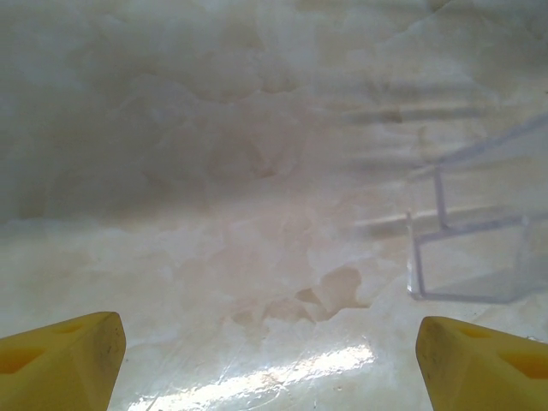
the spot at (417, 24) ↔ the spot at (141, 85) distance (meters) = 0.167
closest between the spot at (417, 24) and the spot at (141, 85) = spot at (141, 85)
depth at the spot at (259, 367) (meters) = 0.177
